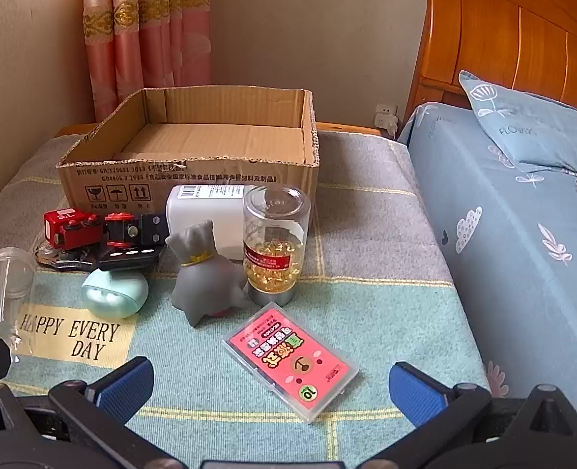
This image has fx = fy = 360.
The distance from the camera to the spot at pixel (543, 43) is 99.6 cm.
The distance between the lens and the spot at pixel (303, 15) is 111.0 cm.
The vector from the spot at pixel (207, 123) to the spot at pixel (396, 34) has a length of 97.2 cm.
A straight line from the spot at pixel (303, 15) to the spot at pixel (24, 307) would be 122.1 cm long.
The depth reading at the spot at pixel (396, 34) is 114.3 cm.
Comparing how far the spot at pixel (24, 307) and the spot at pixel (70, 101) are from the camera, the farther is the spot at pixel (70, 101).
